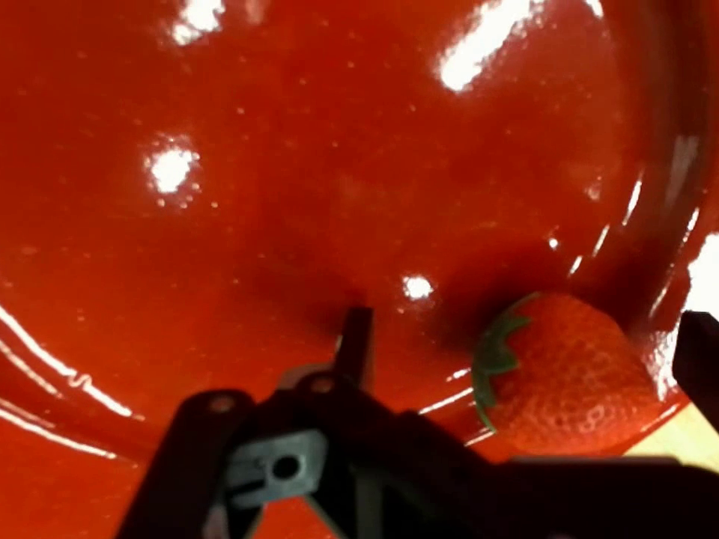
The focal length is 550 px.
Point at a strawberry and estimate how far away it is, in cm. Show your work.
Position in the image: (565, 397)
Endpoints: (494, 429), (624, 336)
Size in the image = sqrt((624 - 494)**2 + (429 - 336)**2) = 160 px
Actual size ~ 4.4 cm
Distance = focal length * actual size / size in the image = 550 * 4.4 / 160 = 15.1 cm
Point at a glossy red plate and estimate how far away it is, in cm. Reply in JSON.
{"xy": [240, 165], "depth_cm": 12.6}
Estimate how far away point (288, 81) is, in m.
0.12
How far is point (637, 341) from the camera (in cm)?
16.6
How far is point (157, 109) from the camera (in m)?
0.12
